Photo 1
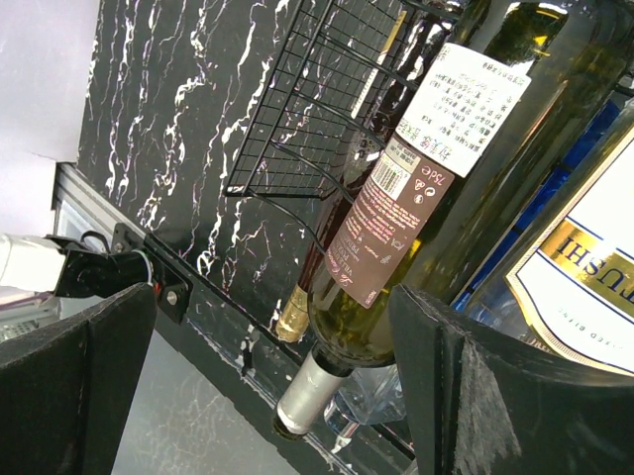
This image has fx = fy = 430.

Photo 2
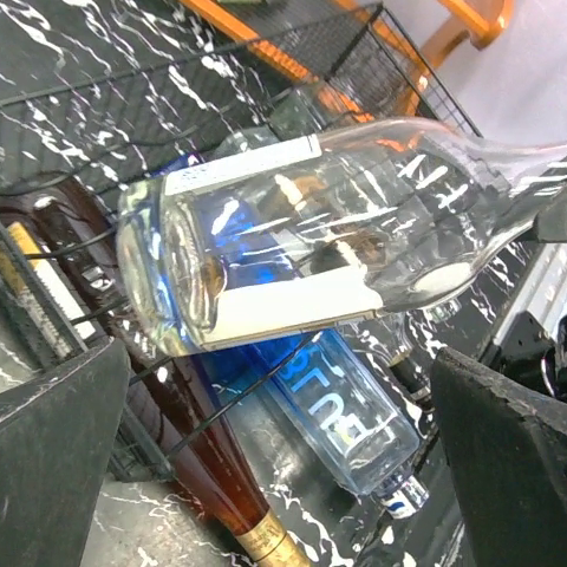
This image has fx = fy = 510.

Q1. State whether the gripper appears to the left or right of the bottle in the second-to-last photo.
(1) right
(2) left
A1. 2

